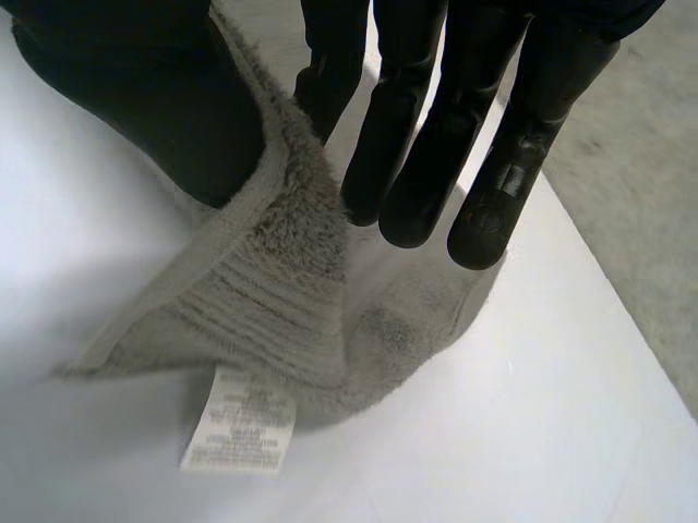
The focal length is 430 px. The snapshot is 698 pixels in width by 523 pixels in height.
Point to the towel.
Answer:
(274,295)

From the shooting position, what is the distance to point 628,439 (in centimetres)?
44.9

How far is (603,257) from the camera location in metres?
0.614

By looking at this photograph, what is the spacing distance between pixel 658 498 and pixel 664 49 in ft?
1.687

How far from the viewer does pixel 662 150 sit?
543 millimetres

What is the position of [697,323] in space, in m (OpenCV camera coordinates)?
(0.461, 0.085, 0.557)

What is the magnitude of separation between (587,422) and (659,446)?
0.141 m

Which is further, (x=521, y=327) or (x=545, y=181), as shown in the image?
(x=545, y=181)

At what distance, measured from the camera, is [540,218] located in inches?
21.97

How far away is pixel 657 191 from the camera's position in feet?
1.825

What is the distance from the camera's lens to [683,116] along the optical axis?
524 millimetres

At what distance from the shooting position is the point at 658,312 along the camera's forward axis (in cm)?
58.3

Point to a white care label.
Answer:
(241,435)

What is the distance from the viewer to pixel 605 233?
1.987 ft

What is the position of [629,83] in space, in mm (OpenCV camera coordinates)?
(369, -227, 551)

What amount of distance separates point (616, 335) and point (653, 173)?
0.709 feet

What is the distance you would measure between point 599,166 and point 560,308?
0.810ft

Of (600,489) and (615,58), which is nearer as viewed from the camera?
(600,489)
